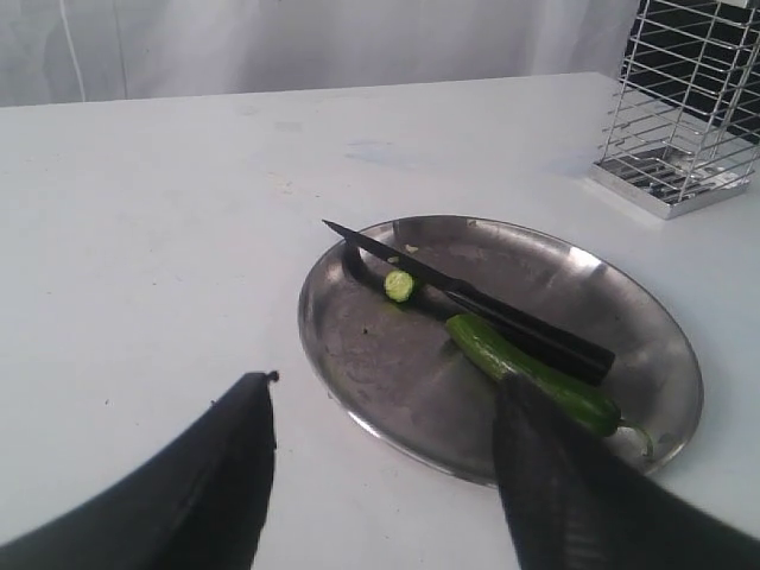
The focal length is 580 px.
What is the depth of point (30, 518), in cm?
24.4
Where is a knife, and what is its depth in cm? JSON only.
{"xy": [499, 315], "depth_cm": 37.2}
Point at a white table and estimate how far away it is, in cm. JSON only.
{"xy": [154, 236], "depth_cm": 43.9}
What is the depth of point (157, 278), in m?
0.395
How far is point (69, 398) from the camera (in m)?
0.301
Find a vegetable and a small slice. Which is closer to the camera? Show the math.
Vegetable: at (481, 342), depth ≈ 34.1 cm
Small slice: at (398, 285), depth ≈ 39.4 cm
Depths: 34.1 < 39.4
Closer: vegetable
